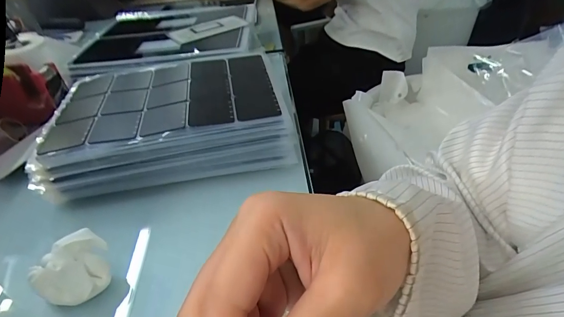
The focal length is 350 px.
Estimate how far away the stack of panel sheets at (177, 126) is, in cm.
46.2
